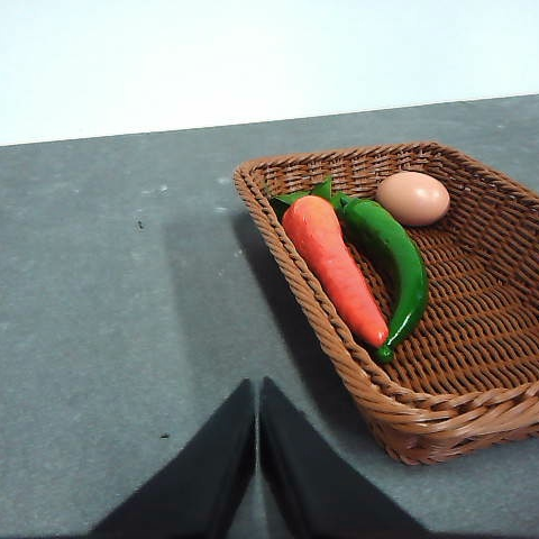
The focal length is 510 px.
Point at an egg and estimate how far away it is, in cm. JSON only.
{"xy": [414, 197], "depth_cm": 41.2}
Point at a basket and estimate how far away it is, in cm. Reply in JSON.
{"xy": [502, 362], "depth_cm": 29.1}
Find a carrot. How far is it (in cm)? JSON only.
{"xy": [310, 221], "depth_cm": 35.3}
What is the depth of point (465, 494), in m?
0.235
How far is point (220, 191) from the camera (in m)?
0.540
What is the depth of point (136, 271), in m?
0.408
